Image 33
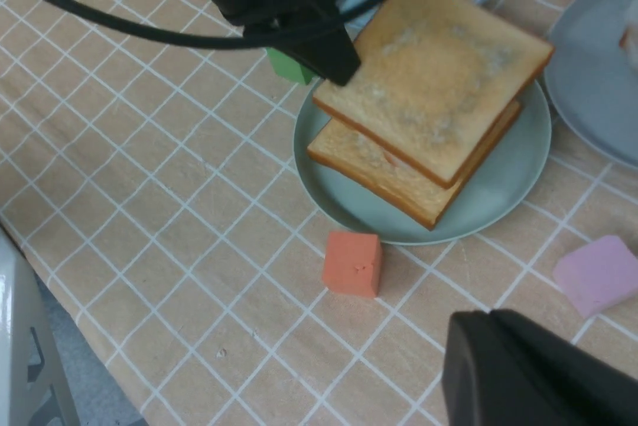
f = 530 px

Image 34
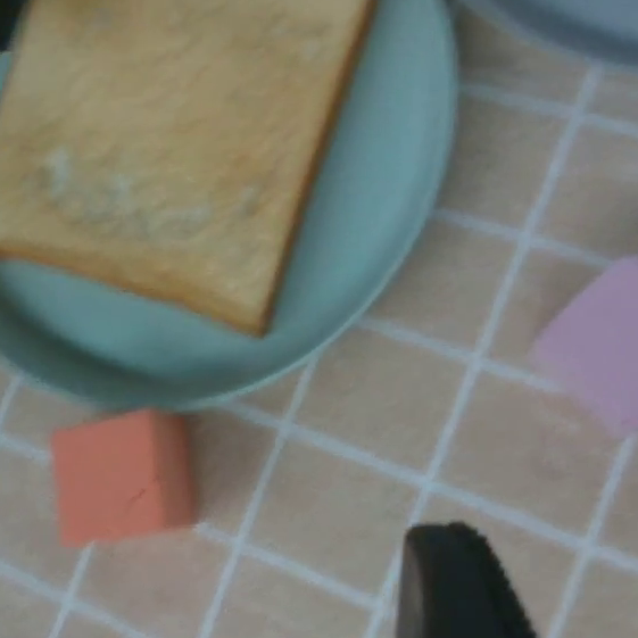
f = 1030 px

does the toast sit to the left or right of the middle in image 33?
Right.

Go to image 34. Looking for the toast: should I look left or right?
Left.

